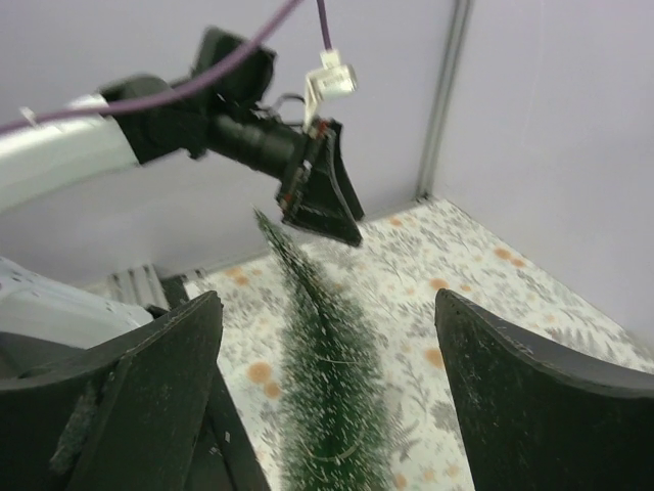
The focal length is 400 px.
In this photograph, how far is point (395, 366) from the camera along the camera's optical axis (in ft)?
2.226

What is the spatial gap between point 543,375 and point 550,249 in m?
0.894

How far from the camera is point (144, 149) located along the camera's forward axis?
367 millimetres

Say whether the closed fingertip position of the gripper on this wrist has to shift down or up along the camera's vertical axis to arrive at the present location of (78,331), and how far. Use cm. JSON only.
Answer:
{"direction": "down", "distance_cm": 7.4}

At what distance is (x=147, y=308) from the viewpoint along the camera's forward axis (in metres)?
0.552

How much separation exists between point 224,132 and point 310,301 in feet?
0.640

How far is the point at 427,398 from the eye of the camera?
2.086ft

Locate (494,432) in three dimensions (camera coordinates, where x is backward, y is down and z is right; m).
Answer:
(-0.096, 0.044, 0.040)

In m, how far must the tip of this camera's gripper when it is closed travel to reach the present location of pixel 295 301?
0.200

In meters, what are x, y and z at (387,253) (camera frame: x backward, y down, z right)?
(-0.905, 0.007, 0.128)

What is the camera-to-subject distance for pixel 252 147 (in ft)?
1.330

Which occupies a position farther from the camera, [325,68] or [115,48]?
[115,48]

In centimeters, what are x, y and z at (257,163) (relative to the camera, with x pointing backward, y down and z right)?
(-41.5, -9.0, -7.7)

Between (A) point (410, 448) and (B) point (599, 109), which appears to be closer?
(A) point (410, 448)

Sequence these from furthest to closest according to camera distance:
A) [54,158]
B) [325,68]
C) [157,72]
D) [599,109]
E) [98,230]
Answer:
[98,230] → [599,109] → [157,72] → [325,68] → [54,158]

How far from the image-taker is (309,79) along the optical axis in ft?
1.312

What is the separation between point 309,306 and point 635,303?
70.4cm

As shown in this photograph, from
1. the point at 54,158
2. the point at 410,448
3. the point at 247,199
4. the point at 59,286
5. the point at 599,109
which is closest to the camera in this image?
the point at 54,158

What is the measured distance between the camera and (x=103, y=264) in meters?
0.789

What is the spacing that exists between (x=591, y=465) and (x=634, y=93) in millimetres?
776

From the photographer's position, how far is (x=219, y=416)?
1.998ft

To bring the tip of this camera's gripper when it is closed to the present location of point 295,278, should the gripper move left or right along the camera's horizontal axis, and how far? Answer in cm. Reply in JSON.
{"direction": "left", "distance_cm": 2.8}

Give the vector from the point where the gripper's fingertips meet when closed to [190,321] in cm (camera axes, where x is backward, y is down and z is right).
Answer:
(3.3, 0.1, -3.9)

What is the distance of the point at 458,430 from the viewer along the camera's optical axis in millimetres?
598

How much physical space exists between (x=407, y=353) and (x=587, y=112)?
0.533m

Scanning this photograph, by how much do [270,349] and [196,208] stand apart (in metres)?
0.333

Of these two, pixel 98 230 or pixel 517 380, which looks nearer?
pixel 517 380
